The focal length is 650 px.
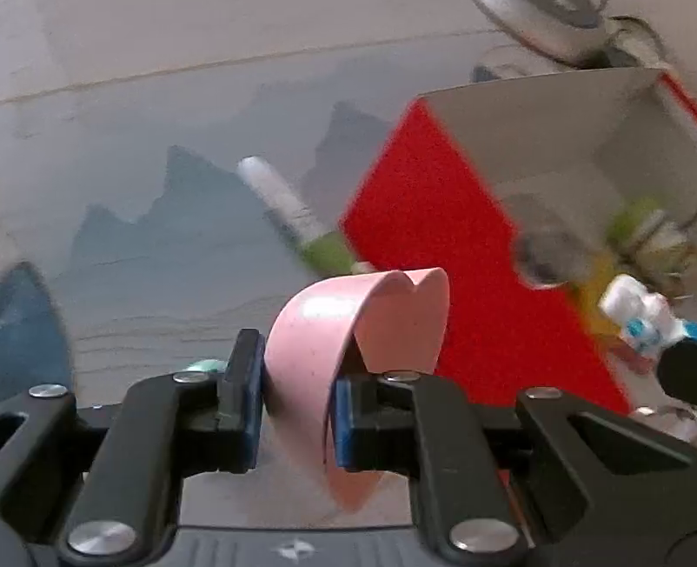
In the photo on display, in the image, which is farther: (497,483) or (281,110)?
(281,110)

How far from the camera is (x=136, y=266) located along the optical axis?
31.7 cm

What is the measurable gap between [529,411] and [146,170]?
304mm

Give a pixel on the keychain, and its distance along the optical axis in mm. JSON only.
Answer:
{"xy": [640, 316], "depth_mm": 189}

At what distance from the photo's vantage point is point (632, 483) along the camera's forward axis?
0.072 metres

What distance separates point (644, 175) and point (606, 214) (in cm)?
4.9

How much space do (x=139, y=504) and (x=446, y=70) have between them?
0.501m

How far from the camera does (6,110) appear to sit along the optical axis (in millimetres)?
332

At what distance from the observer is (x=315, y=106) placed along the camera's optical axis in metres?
0.431

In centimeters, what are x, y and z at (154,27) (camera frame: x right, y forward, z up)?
(-13.6, 41.5, 17.7)

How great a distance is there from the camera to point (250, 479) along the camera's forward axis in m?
0.284

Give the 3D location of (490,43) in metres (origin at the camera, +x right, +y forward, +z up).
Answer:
(0.137, 0.572, 0.222)

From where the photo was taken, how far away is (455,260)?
307mm

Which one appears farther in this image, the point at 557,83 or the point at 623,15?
the point at 623,15

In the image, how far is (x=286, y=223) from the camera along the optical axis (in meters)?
0.365

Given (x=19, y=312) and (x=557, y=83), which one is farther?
(x=557, y=83)

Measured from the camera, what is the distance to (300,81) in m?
0.438

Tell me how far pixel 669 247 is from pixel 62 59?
1.433ft
